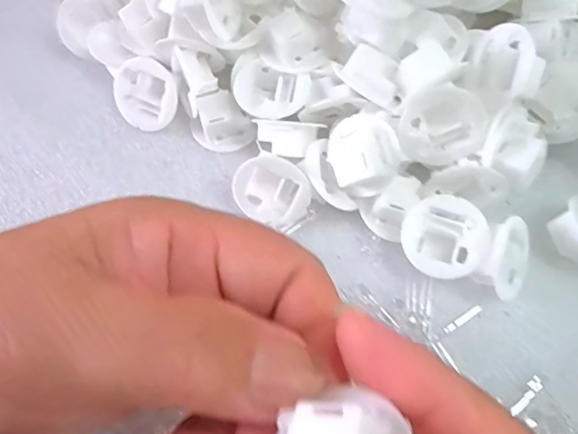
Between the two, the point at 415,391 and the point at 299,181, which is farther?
the point at 299,181

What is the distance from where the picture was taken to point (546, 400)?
0.199 metres

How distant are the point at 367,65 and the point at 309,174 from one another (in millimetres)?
50

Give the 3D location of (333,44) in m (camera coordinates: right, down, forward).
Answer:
(0.019, -0.075, 0.229)

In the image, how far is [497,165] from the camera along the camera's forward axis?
0.685 ft

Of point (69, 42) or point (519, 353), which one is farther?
point (69, 42)

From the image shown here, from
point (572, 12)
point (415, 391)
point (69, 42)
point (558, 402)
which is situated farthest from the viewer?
point (69, 42)

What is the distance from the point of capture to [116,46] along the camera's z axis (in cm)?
26.4

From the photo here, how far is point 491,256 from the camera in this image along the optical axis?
20.4cm

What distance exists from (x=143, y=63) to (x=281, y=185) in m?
0.088

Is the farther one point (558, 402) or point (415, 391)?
point (558, 402)

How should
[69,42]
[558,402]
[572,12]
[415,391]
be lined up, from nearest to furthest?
[415,391], [558,402], [572,12], [69,42]

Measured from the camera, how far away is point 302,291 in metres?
0.128

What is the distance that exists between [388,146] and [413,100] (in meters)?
0.020

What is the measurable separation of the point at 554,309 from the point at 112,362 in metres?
0.185

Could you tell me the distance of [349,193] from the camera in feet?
0.731

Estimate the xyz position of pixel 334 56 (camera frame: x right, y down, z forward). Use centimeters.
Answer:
(2.0, -7.0, 23.0)

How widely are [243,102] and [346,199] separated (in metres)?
0.061

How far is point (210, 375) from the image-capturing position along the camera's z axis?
0.106 meters

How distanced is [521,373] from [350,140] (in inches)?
4.42

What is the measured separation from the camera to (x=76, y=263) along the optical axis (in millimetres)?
121

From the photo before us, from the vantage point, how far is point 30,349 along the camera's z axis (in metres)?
0.106

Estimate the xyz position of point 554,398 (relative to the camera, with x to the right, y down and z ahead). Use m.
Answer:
(0.100, 0.069, 0.200)
